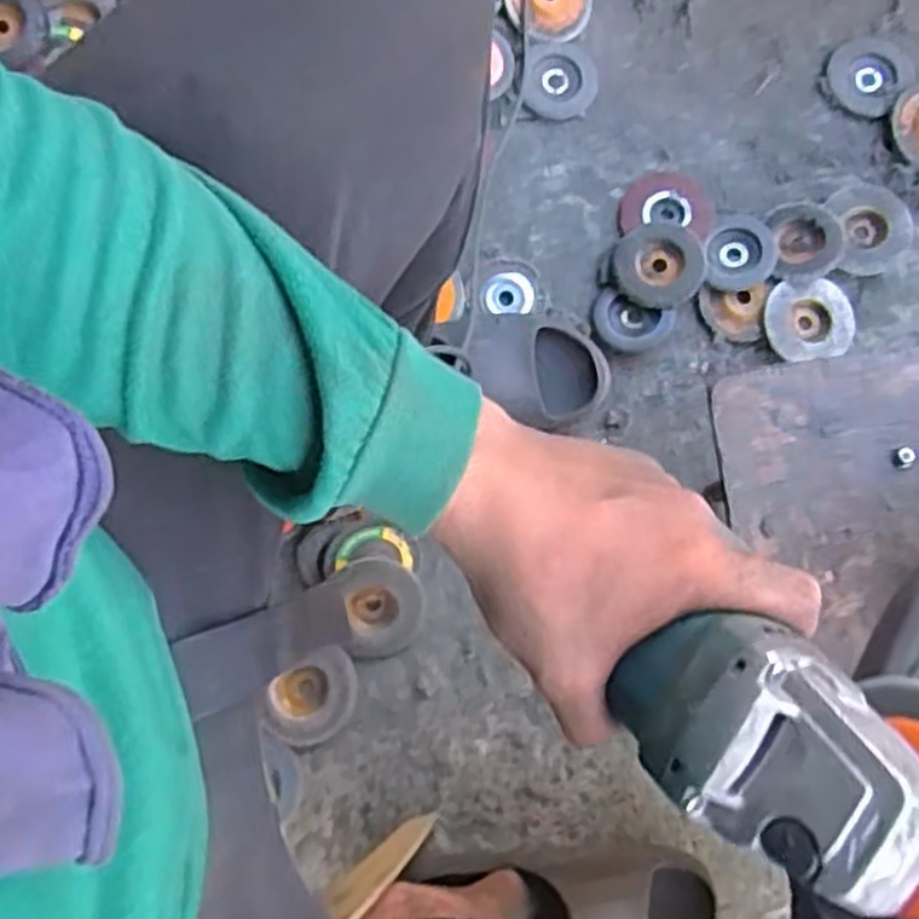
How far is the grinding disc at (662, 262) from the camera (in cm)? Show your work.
Endpoints: (608, 266), (704, 266)
True size ≈ 10.0 cm
Size in pixels = 704 − 608 = 96 px
Focal length ≈ 880 px
Distance = focal length × true size / size in pixels = 880 × 10.0 / 96 = 91.7 cm
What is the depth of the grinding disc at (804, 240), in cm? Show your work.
Endpoints: (768, 227), (841, 227)
True size ≈ 7.6 cm
Size in pixels = 841 − 768 = 73 px
Distance = focal length × true size / size in pixels = 880 × 7.6 / 73 = 91.6 cm
